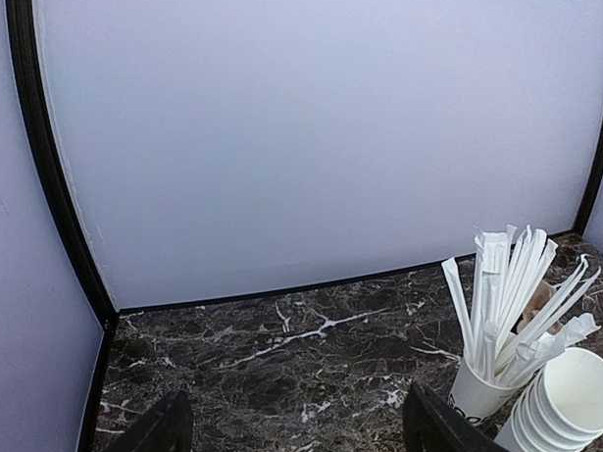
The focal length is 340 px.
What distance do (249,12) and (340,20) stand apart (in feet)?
0.419

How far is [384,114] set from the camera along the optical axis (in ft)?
1.618

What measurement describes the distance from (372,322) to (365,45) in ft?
1.379

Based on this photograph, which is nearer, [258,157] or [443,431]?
[443,431]

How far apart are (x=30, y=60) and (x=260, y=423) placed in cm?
56.7

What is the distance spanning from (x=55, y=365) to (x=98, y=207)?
25.0cm

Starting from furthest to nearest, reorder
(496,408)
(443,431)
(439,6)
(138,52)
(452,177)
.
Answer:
(452,177) → (439,6) → (138,52) → (496,408) → (443,431)

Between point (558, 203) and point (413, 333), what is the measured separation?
57.3 centimetres

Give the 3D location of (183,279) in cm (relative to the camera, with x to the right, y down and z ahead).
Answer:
(-20.4, 9.3, 55.5)

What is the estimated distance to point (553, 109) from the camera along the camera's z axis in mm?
556

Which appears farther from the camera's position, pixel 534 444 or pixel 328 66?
pixel 328 66

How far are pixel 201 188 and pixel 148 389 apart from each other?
0.304 m

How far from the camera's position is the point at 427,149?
0.538m

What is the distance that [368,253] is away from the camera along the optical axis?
2.006 feet

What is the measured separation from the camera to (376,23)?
1.387 feet

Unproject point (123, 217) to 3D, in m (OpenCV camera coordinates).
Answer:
(-0.281, -0.014, 0.479)

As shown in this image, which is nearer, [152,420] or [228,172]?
[152,420]

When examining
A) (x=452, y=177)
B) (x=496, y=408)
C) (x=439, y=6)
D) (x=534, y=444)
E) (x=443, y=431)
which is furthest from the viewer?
(x=452, y=177)

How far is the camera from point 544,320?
286 millimetres

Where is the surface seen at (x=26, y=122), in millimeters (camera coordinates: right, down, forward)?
(-384, -148, 346)

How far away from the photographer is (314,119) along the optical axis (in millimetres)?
475

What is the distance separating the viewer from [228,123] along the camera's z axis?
0.452m

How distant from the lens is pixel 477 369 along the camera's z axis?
0.937ft
